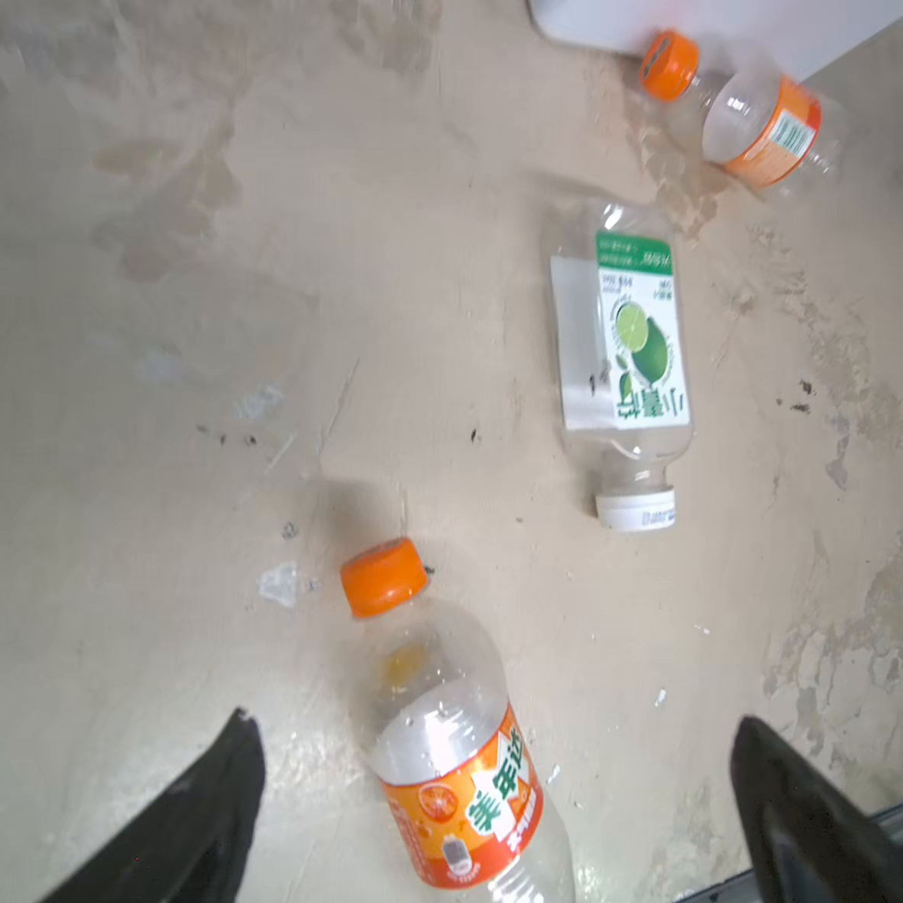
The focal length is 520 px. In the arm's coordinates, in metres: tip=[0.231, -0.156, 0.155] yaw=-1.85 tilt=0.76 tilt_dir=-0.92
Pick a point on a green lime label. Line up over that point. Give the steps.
Green lime label: pixel (642, 254)
Going straight down, the gripper lands at: (324, 612)
Error right in the image ≈ 0.143 m
Error up in the image ≈ 0.162 m
Image right, in the arm's axes = (cos(yaw), sin(yaw)) = (cos(-1.85), sin(-1.85)) = (-0.276, -0.961)
Image up, in the arm's axes = (-sin(yaw), cos(yaw)) = (0.961, -0.276)
Move = error right × image right + error up × image up = 0.143 × (-0.276, -0.961) + 0.162 × (0.961, -0.276) = (0.116, -0.182) m
Target = tip + move = (0.231, -0.156) + (0.116, -0.182) = (0.347, -0.338) m
Length of the move = √(0.116² + (-0.182)²) = 0.216 m
Lined up to begin with (within 0.02 m)? 0.216 ≥ 0.02, so no
